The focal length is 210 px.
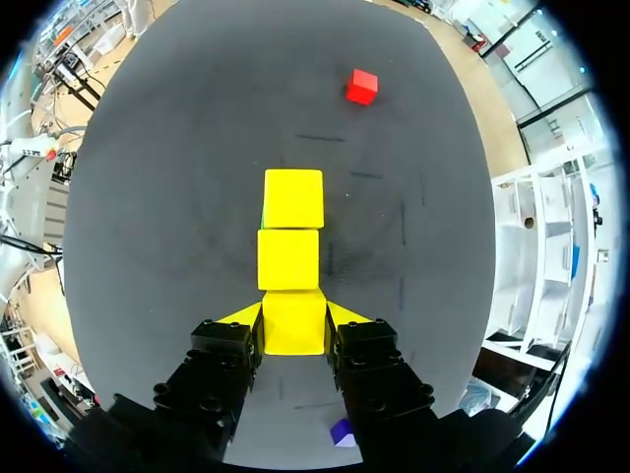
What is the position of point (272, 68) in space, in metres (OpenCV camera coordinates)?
(-0.037, -0.203, 0.203)

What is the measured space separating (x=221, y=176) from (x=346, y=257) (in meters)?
0.14

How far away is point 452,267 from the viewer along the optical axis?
0.21 meters

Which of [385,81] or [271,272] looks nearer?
[271,272]

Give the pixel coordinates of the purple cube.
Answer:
(343, 432)

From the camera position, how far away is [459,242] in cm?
21.3

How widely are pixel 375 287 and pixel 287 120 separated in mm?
195

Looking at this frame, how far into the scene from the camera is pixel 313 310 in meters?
0.09

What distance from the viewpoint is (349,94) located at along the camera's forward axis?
202 millimetres

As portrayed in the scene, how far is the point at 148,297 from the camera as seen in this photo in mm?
169

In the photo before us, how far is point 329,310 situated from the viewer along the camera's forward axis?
9.2 cm

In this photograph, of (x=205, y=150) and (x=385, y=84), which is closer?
(x=205, y=150)

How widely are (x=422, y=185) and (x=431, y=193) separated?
1.6 centimetres

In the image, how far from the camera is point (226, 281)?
0.18 m

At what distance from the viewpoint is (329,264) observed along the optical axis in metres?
0.19

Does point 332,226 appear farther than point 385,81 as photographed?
No

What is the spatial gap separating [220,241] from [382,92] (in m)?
0.27

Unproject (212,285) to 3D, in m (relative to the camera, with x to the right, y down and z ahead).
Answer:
(-0.084, 0.052, 0.179)
